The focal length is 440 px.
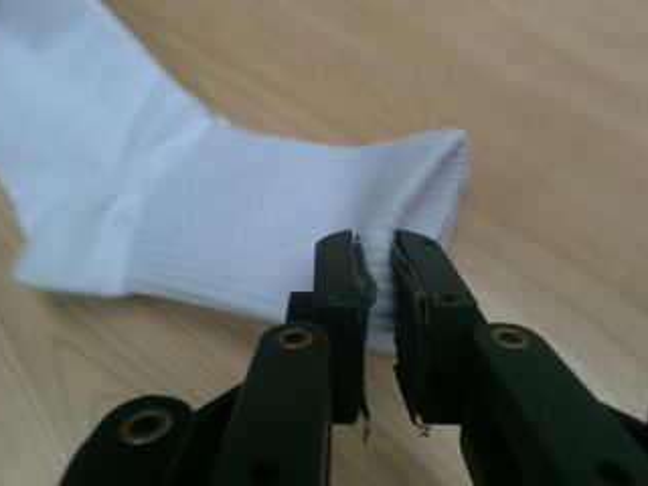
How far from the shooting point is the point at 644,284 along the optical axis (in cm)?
13.6

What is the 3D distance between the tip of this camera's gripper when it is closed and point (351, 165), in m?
0.06

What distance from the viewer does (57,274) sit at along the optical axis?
0.538 ft

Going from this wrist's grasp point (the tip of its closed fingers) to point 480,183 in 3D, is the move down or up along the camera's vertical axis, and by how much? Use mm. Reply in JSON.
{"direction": "up", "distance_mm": 28}

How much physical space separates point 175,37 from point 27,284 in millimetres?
139

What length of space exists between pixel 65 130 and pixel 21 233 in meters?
0.05

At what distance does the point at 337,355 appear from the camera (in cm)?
7.5

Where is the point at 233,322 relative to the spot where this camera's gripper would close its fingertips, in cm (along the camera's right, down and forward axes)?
(-4.2, 2.1, 3.8)

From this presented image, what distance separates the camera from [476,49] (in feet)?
0.62

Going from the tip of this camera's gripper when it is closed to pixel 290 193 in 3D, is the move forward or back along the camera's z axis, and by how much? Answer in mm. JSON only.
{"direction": "forward", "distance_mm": 50}

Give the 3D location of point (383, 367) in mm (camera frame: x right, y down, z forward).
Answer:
(18, 38, 135)

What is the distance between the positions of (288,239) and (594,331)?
0.328 ft

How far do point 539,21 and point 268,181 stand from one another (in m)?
0.14

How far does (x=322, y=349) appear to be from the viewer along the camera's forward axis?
0.221 ft

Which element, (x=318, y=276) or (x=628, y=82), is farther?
(x=628, y=82)

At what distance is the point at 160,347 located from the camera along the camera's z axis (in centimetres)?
15.3

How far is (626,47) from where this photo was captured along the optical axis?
178mm

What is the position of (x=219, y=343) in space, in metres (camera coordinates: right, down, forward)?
(-0.035, 0.034, 0.149)

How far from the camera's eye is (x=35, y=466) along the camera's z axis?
0.14 meters

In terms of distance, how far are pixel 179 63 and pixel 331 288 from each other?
181mm

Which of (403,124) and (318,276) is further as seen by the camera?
(403,124)

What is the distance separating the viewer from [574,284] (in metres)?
0.14

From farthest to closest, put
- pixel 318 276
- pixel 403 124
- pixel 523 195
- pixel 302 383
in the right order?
1. pixel 403 124
2. pixel 523 195
3. pixel 318 276
4. pixel 302 383

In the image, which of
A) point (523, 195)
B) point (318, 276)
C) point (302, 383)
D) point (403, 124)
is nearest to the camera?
point (302, 383)

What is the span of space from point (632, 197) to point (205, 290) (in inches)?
5.83

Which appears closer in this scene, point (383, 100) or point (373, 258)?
point (373, 258)

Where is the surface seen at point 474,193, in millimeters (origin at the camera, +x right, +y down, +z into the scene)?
(55, -18, 159)
